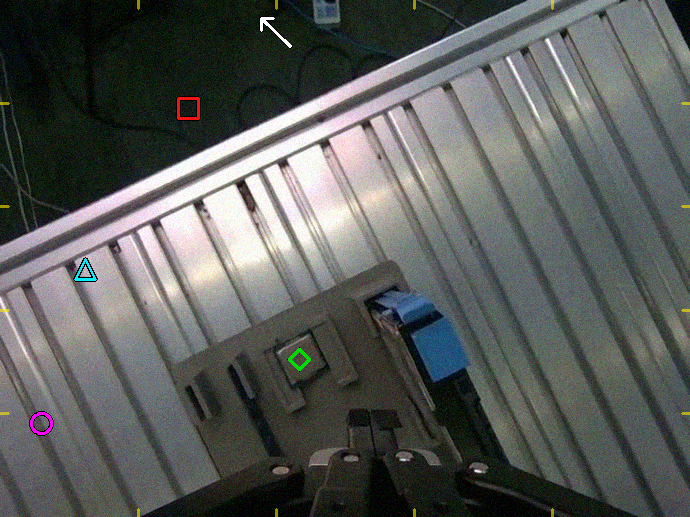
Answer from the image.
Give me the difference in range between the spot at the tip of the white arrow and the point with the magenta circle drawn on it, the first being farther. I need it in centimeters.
84 centimetres
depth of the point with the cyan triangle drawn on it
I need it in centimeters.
36 centimetres
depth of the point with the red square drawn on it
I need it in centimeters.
118 centimetres
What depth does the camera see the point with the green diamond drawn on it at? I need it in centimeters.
34 centimetres
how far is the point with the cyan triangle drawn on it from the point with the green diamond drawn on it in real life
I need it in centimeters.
20 centimetres
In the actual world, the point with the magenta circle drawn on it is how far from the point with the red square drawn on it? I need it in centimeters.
102 centimetres
